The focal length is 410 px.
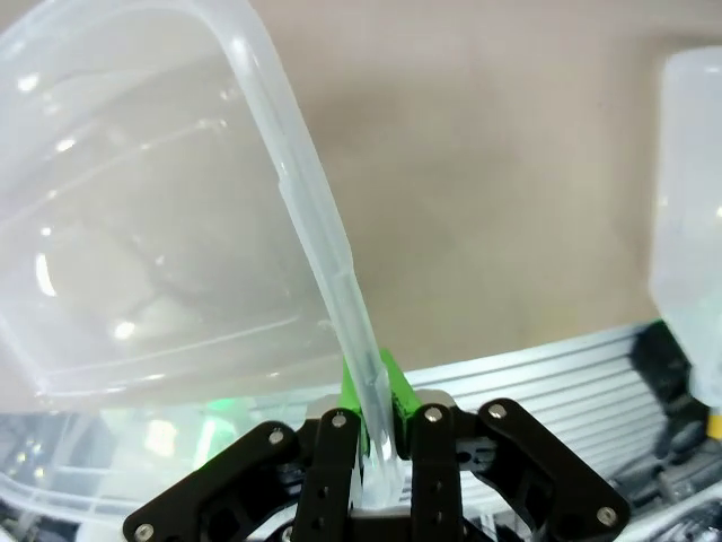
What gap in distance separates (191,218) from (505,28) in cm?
19.3

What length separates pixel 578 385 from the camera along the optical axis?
1.544 ft

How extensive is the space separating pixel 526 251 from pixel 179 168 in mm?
199

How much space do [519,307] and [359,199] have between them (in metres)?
0.12

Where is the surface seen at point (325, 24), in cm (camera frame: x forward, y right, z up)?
(17.0, -1.8, 12.3)

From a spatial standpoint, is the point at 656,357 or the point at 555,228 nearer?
the point at 555,228

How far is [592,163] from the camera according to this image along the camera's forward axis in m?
0.20

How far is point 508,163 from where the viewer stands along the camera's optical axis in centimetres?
20.3

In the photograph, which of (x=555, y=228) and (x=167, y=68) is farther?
(x=555, y=228)

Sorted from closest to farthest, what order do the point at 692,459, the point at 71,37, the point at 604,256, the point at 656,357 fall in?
1. the point at 71,37
2. the point at 604,256
3. the point at 656,357
4. the point at 692,459

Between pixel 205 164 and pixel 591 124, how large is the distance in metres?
0.21

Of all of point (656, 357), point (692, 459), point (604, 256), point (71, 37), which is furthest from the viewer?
point (692, 459)

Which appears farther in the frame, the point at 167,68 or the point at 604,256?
the point at 604,256

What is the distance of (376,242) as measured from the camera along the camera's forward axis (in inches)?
8.86

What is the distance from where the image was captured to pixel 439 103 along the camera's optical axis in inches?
7.43

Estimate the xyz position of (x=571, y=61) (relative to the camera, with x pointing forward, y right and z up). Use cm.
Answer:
(17.4, 11.1, 11.5)

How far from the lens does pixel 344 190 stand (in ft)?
0.69

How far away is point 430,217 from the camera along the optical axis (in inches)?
8.58

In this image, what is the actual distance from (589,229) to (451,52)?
5.19 inches

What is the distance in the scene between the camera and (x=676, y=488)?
0.55 meters

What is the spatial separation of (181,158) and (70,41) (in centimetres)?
10.4

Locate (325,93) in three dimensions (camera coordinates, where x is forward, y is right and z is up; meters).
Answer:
(0.187, -0.018, 0.092)

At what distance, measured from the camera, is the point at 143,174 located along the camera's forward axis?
0.19 m
